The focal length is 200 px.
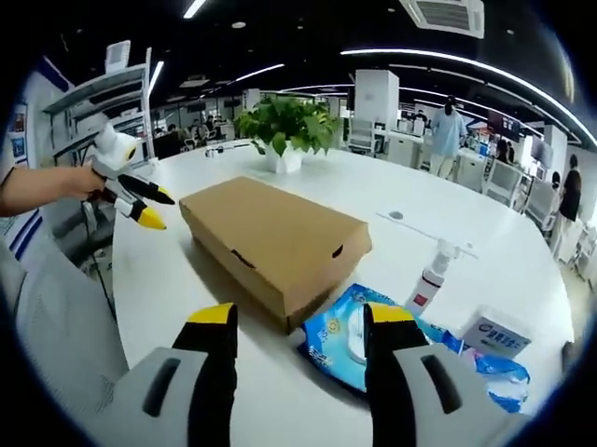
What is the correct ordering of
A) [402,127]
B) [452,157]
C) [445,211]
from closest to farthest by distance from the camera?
1. [445,211]
2. [452,157]
3. [402,127]

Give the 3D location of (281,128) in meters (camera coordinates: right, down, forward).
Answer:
(-0.060, -0.305, 0.598)

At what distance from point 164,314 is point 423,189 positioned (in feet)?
2.67

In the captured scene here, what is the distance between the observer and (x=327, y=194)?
1.835 feet

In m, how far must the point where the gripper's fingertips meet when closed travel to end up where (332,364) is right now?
0.08

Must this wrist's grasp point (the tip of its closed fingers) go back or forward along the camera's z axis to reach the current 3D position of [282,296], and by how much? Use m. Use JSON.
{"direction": "forward", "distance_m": 0.034}

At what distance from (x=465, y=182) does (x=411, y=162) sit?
906 mm

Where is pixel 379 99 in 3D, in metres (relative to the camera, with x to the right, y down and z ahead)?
(2.089, -3.178, 4.138)

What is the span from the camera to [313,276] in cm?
18.4

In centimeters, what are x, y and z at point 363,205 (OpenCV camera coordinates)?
(16.9, -3.9, 50.0)

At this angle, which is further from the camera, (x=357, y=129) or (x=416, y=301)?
(x=357, y=129)

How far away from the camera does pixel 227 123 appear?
5.36 meters

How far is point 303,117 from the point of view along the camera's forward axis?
589 mm

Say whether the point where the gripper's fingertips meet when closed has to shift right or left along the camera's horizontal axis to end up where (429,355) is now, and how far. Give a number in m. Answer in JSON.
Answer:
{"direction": "right", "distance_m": 0.038}

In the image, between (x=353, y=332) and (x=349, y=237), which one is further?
(x=349, y=237)

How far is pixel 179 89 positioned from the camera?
14.163ft

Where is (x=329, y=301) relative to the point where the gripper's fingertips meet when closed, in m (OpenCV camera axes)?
(0.030, 0.056, 0.124)

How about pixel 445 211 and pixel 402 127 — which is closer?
pixel 445 211

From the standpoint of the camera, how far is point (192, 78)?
4026mm

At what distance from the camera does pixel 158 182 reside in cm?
74.1

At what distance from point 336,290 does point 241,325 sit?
0.14 meters

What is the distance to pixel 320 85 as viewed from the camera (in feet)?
16.55

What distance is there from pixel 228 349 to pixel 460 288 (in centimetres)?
36.1

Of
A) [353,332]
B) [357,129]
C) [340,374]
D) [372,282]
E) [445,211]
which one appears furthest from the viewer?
[357,129]

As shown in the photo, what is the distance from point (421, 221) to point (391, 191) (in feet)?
0.61

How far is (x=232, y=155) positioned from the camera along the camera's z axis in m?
1.06

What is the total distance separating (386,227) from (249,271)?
1.083 feet
